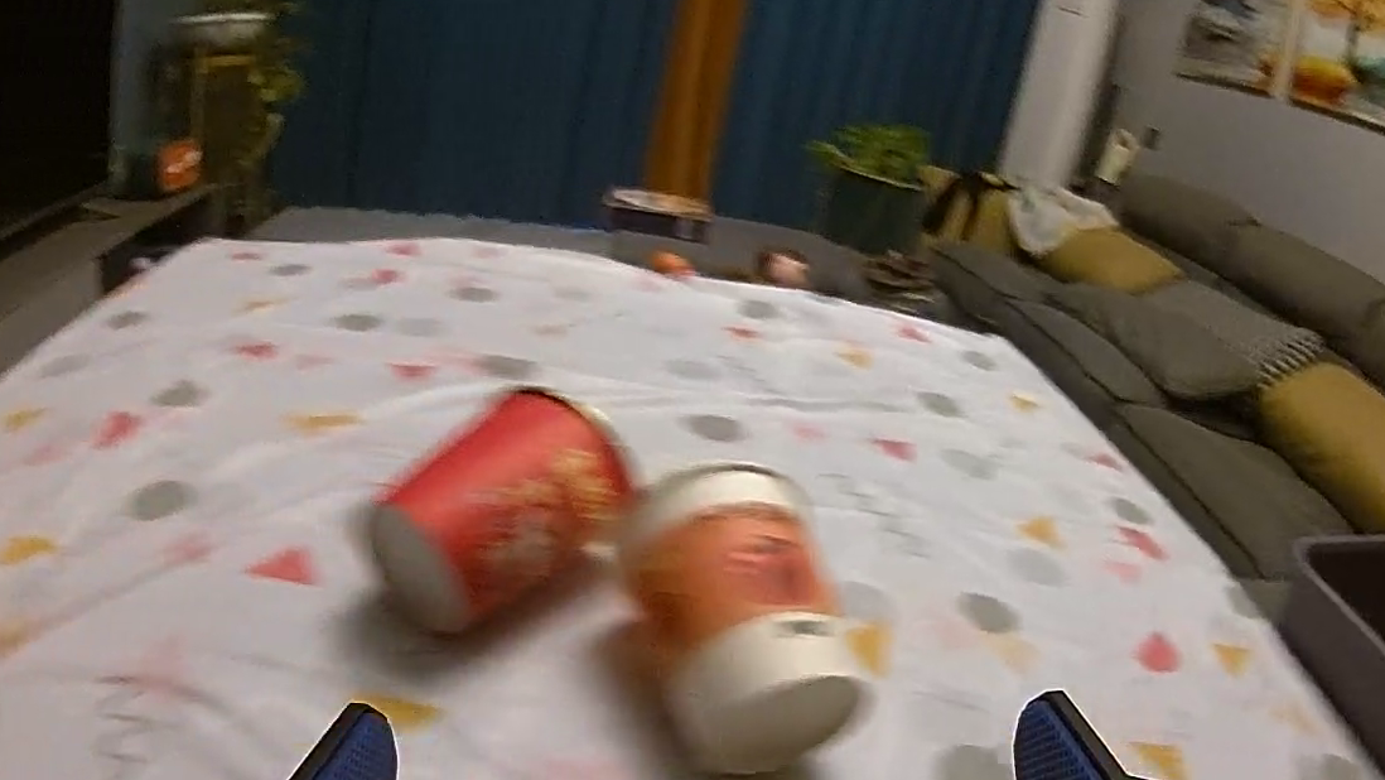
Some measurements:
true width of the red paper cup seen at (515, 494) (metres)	0.06
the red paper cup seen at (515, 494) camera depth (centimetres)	24
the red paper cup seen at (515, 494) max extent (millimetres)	95
